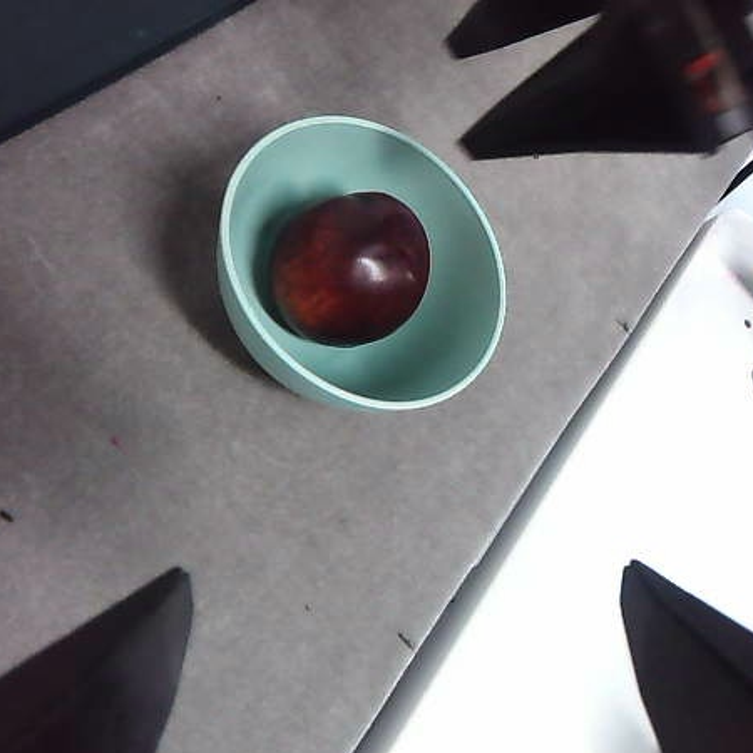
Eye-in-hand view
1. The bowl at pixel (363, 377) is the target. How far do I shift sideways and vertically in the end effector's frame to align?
left: 0.8 inches, down: 1.3 inches
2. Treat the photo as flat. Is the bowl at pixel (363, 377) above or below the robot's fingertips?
above
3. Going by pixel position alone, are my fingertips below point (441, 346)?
yes
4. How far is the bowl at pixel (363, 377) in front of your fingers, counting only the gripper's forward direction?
8.1 inches
